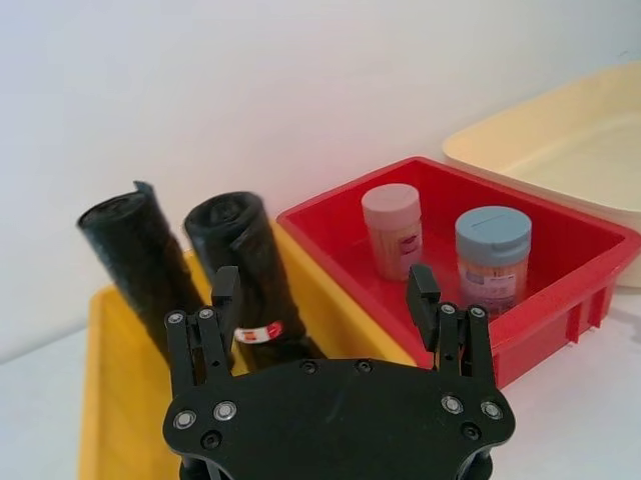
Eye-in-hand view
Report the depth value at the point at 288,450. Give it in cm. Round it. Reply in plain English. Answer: Relative to the camera, the point at 288,450 sits at a depth of 10 cm.
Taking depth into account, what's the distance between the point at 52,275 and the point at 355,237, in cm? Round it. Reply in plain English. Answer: Straight-line distance, the point at 52,275 to the point at 355,237: 32 cm.
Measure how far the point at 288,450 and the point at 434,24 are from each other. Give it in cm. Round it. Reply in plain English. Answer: The Euclidean distance from the point at 288,450 to the point at 434,24 measures 52 cm.
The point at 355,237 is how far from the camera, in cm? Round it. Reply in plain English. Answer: The camera sees the point at 355,237 at a depth of 47 cm.
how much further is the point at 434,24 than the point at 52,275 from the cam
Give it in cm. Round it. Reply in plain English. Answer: The depth offset of the point at 434,24 relative to the point at 52,275 is 9 cm.
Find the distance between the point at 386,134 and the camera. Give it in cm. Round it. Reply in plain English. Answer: Seen from the camera, the point at 386,134 lies at a depth of 50 cm.
